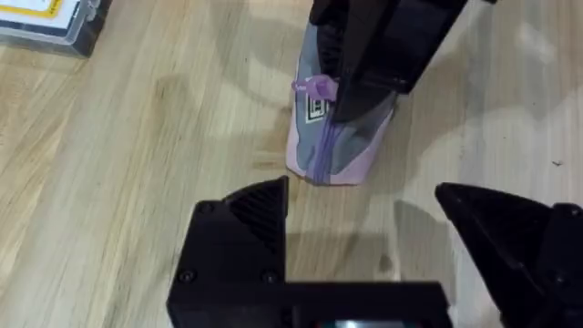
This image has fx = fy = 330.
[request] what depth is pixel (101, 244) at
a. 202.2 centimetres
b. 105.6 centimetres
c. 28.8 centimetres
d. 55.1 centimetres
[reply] c
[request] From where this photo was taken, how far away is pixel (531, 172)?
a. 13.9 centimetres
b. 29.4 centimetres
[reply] b
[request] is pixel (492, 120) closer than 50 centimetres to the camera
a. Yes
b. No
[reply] a
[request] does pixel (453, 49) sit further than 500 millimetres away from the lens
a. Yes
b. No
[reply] b
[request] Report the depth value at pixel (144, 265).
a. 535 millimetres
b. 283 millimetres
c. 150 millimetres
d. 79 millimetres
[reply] b
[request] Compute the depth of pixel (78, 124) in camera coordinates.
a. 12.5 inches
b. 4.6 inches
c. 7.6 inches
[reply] a
